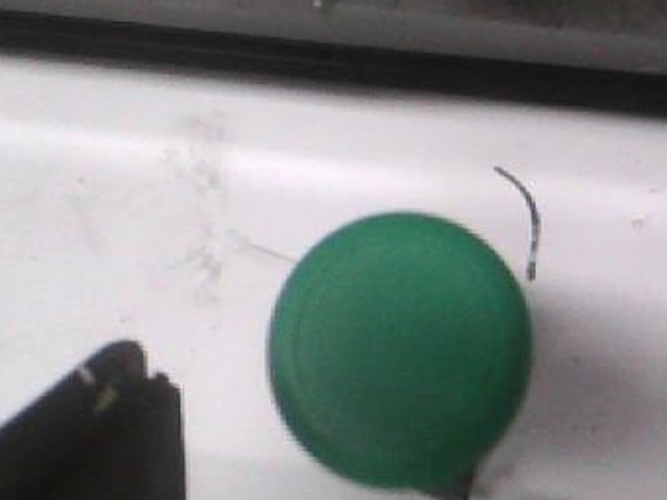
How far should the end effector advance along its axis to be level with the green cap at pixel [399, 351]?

about 20 mm

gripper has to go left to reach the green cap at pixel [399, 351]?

yes

